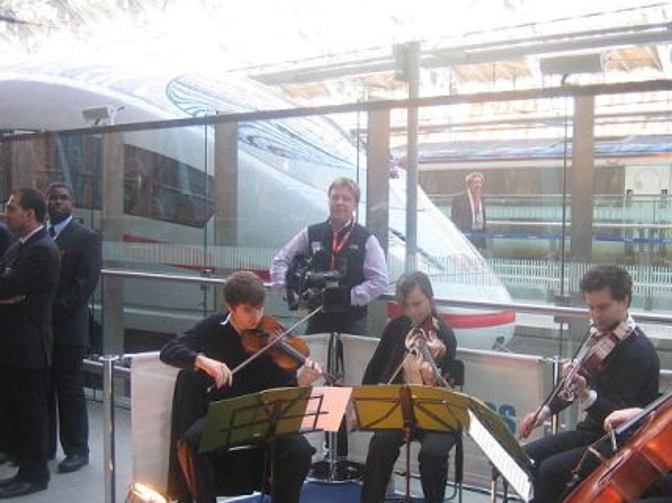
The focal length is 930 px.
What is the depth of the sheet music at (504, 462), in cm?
320.6
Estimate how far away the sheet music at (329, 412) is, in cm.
409.4
